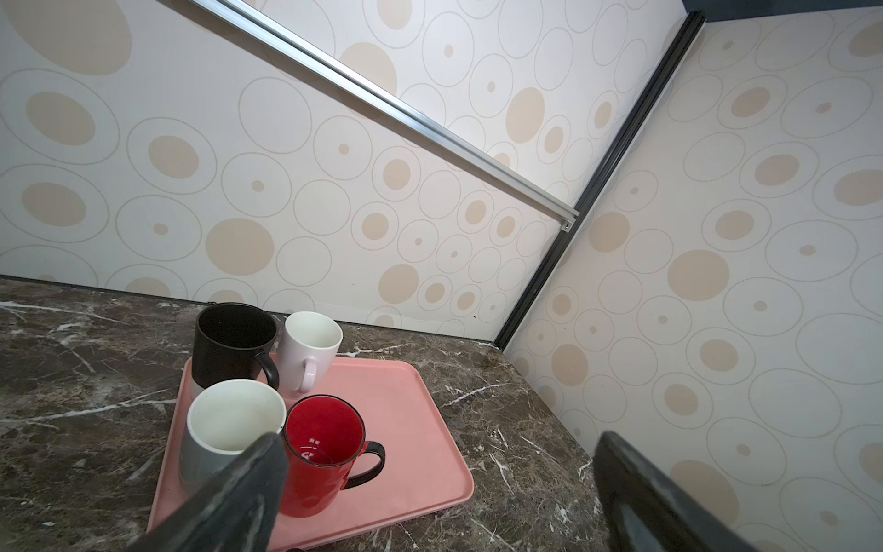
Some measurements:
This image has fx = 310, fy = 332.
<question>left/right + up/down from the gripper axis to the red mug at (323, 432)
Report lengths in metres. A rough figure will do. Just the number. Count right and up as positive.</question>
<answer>(-0.14, -0.25)</answer>
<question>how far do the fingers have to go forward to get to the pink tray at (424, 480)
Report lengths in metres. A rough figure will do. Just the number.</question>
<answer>0.21</answer>
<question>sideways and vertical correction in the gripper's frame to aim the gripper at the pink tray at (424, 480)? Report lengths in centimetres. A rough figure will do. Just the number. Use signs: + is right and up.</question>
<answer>(-2, -36)</answer>
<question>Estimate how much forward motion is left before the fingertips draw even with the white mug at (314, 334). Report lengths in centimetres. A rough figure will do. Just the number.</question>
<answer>32</answer>
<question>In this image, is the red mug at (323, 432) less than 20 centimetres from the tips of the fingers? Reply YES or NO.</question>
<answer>NO.</answer>
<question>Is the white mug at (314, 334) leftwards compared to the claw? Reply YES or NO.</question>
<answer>YES.</answer>
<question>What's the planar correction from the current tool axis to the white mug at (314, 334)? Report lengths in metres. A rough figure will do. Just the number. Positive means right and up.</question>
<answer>(-0.19, -0.20)</answer>
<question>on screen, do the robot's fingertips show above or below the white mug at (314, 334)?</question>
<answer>Below.</answer>
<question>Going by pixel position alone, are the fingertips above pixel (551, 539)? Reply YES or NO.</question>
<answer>YES.</answer>
